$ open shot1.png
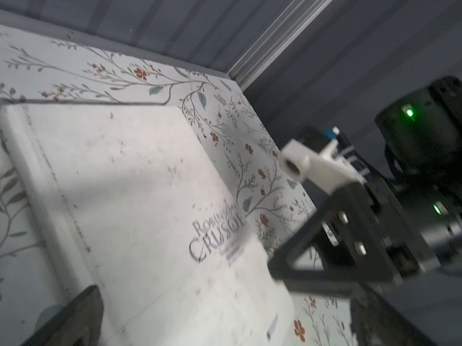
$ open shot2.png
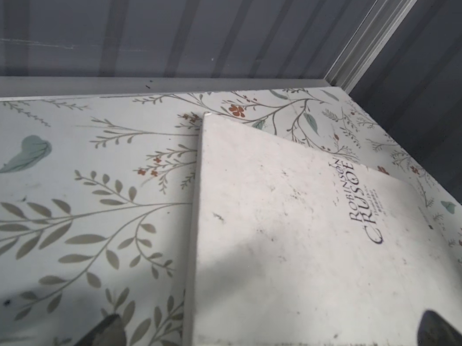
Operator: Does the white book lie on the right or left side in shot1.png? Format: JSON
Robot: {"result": "left"}
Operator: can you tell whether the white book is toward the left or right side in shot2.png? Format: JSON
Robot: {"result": "right"}
